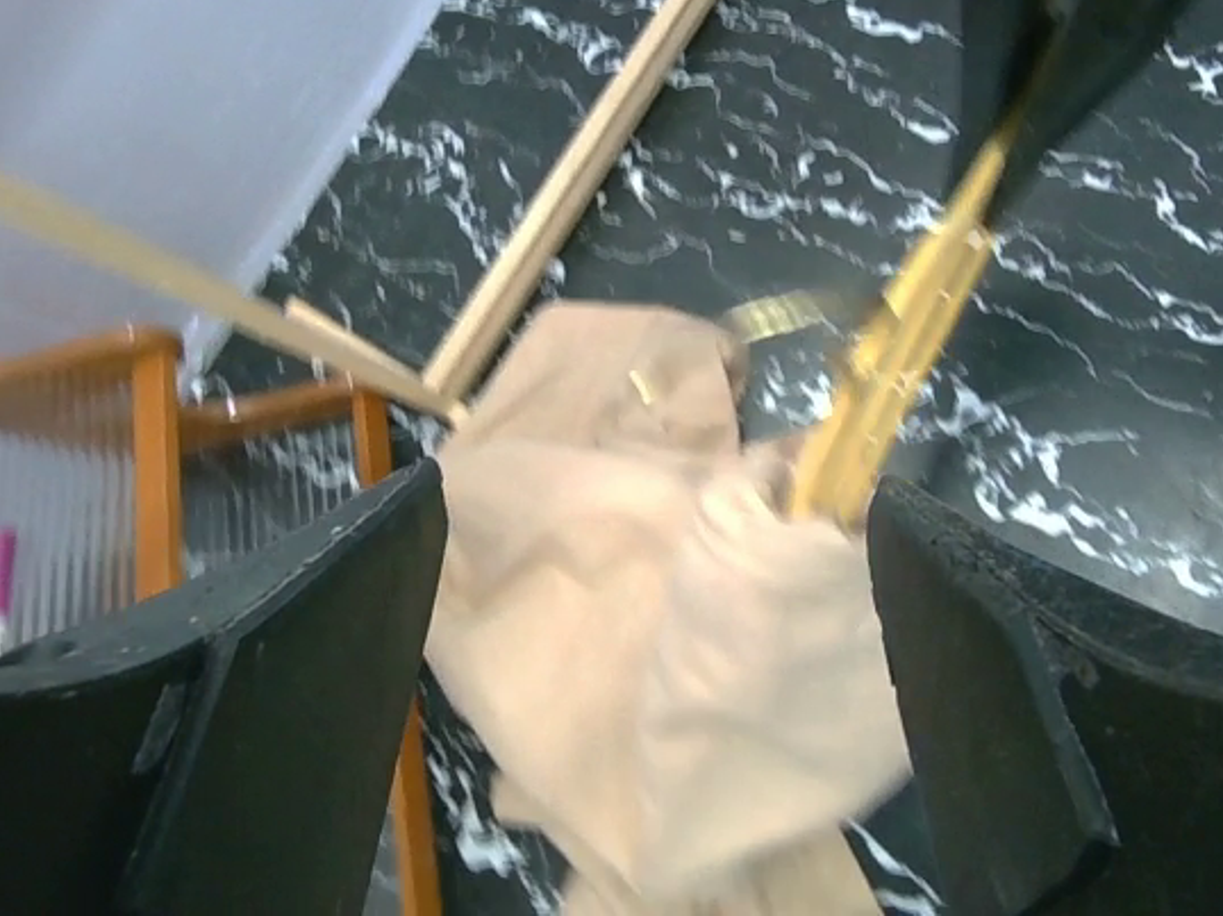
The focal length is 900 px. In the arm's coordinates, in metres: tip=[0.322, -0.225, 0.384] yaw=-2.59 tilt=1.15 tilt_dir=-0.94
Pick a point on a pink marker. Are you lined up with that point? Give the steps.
Pink marker: pixel (3, 539)
Spot straight below the gripper: (726, 546)
Offset right in the picture ≈ -0.368 m
Offset up in the picture ≈ 0.014 m
Picture right, in the arm's axes = (cos(yaw), sin(yaw)) = (cos(-2.59), sin(-2.59)) = (-0.852, -0.524)
Picture up, in the arm's axes = (-sin(yaw), cos(yaw)) = (0.524, -0.852)
Move = offset right × picture right + offset up × picture up = -0.368 × (-0.852, -0.524) + 0.014 × (0.524, -0.852) = (0.321, 0.181) m
New position = tip + move = (0.322, -0.225) + (0.321, 0.181) = (0.643, -0.044) m
Distance to move = √(0.321² + 0.181²) = 0.369 m
Lined up (within 0.02 m)? 0.369 ≥ 0.02, so no
